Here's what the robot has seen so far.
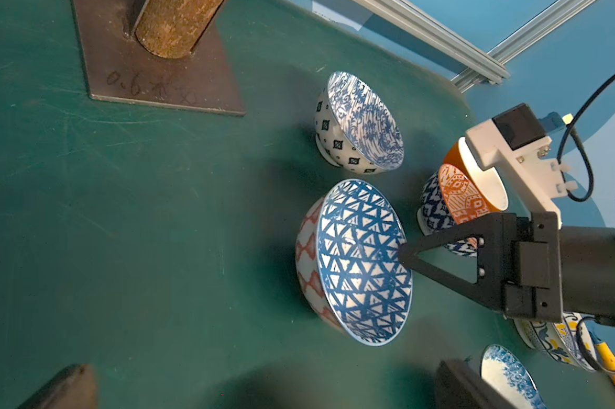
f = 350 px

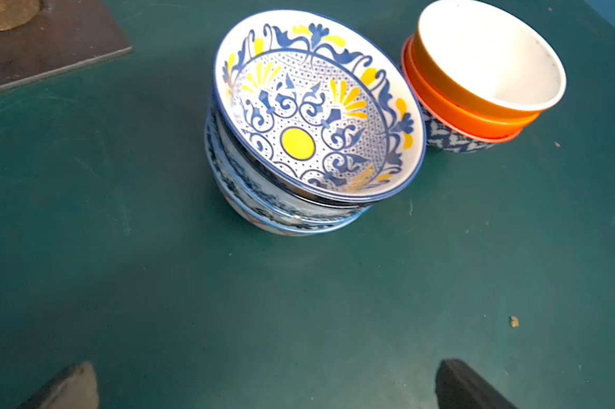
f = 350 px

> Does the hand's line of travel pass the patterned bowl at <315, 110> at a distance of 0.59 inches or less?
no
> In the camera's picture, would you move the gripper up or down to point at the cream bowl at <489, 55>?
up
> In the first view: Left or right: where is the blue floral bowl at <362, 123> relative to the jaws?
right
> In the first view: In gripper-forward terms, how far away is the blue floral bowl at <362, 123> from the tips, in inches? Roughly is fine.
about 13 inches
